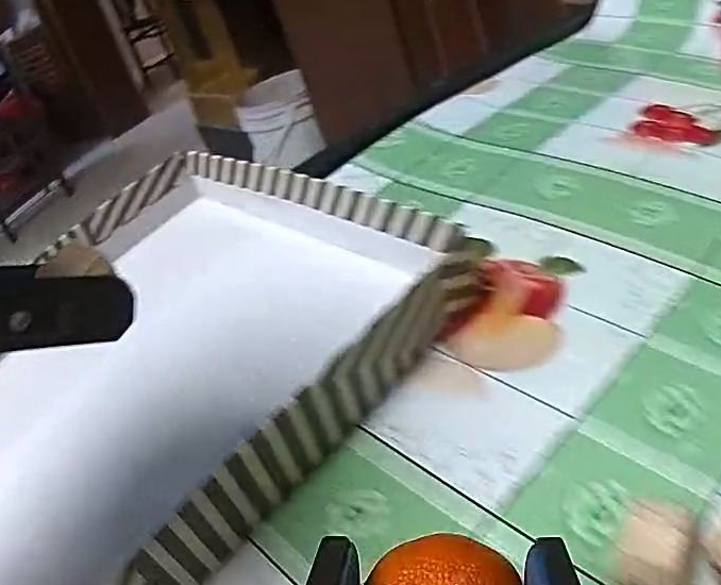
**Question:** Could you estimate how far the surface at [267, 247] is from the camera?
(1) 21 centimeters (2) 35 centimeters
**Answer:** (2)

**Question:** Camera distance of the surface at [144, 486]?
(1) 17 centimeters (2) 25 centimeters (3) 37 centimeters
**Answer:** (2)

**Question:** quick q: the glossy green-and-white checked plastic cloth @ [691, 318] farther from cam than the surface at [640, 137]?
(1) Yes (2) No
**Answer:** (2)

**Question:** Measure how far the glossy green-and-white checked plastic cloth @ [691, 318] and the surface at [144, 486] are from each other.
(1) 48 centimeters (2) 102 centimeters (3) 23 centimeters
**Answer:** (3)

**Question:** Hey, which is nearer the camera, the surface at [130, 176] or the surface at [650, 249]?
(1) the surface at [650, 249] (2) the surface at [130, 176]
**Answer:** (1)

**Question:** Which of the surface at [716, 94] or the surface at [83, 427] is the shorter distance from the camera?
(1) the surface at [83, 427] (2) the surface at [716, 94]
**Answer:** (1)

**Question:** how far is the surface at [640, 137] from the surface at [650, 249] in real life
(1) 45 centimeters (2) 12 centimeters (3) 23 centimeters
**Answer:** (2)

